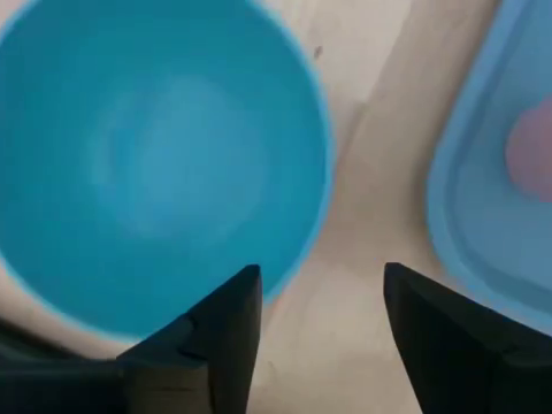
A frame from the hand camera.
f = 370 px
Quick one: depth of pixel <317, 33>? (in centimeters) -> Looks like 20.1 cm.
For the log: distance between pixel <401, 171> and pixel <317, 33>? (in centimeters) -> It's about 8.8 cm.
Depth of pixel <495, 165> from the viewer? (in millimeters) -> 195 mm, roughly.
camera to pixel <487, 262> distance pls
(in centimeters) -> Roughly 19.8 cm.
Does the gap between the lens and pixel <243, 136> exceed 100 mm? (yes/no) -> Yes
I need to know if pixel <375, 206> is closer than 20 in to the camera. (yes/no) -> Yes
